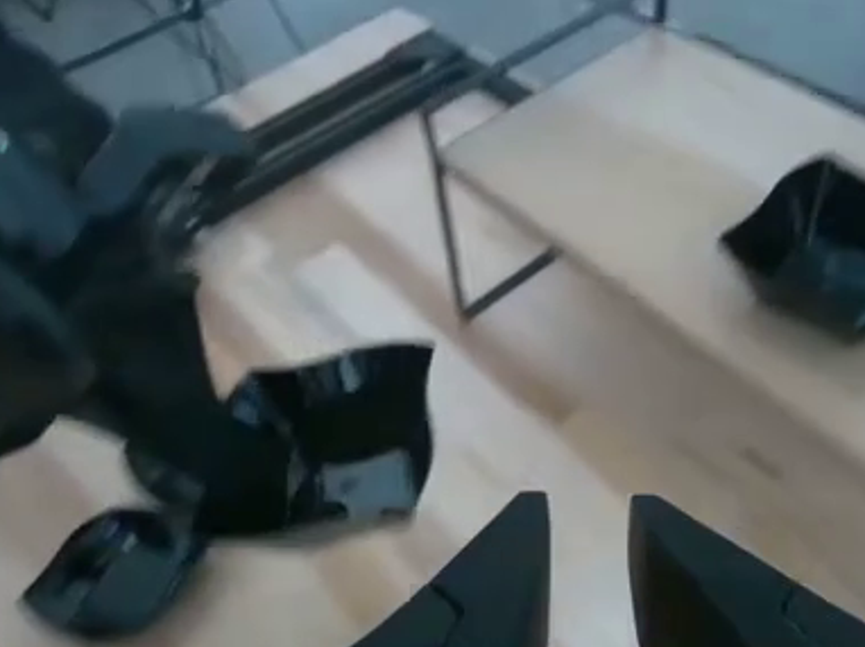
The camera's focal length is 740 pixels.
the depth at the pointed black dish at pixel (843, 247), in millimeters?
Answer:
352 millimeters.
lateral offset of the pointed black dish at pixel (843, 247) from the gripper fingers, in millimeters?
Answer:
Right by 145 millimeters.
